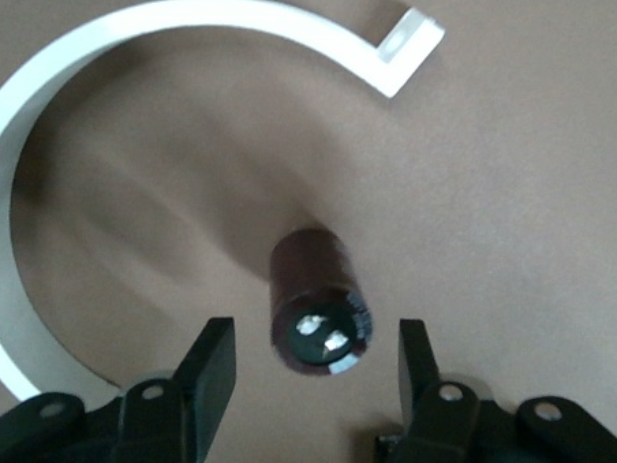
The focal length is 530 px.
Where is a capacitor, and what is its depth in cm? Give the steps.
Pixel: (321, 317)
Endpoints: (272, 303), (363, 300)
Apparent size = √((363 - 272)² + (303 - 300)²) = 91 px
Actual size ≈ 2.7 cm
Distance from the camera = focal length · actual size / apparent size = 530 · 2.7 / 91 = 15.7 cm
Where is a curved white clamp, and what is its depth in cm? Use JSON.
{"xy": [23, 354], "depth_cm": 16.9}
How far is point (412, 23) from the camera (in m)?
0.158
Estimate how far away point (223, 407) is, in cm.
14.8
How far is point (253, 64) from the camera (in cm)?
17.1
